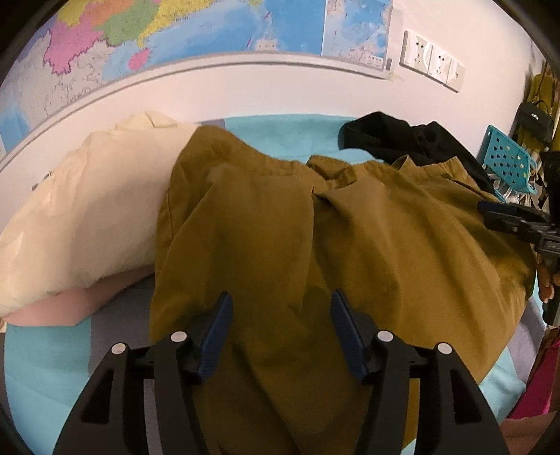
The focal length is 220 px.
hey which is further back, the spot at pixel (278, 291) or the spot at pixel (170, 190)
the spot at pixel (170, 190)
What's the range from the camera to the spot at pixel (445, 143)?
280 millimetres
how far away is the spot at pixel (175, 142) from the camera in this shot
178 millimetres
